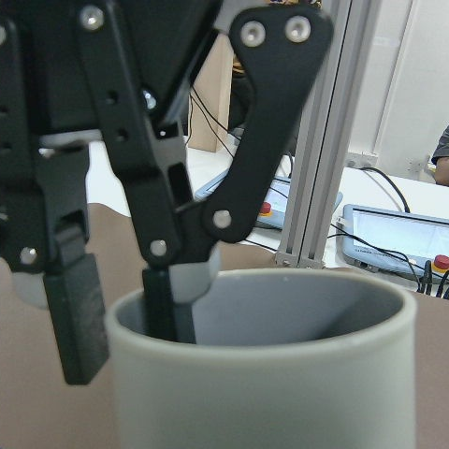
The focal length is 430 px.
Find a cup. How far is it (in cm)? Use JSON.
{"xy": [298, 362], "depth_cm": 10.5}
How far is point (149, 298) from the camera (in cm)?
13.9
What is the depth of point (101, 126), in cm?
12.0
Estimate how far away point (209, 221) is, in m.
0.127
